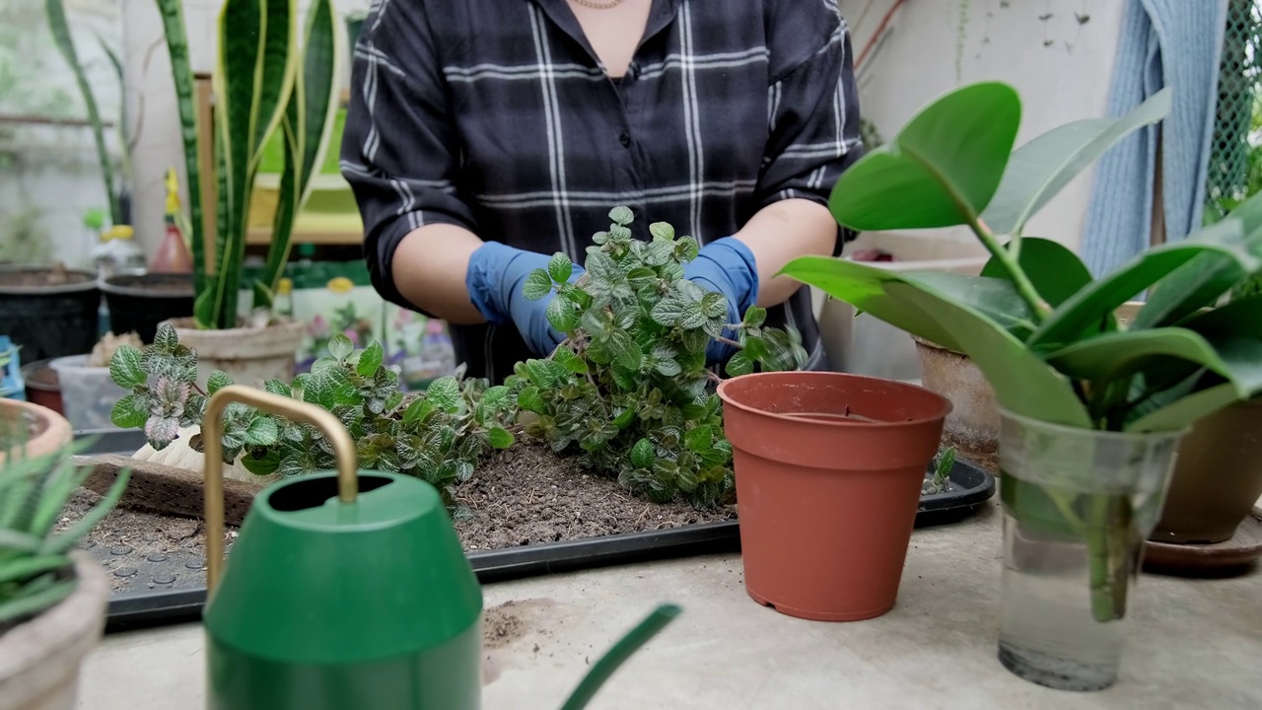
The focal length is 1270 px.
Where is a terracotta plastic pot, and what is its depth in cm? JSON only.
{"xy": [827, 486], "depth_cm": 65.6}
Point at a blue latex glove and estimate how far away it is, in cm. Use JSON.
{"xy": [726, 281], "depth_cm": 96.0}
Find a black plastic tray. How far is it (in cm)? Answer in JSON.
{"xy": [490, 564], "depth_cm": 70.8}
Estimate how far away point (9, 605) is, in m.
0.430
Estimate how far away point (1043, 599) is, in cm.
61.1
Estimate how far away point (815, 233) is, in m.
1.147
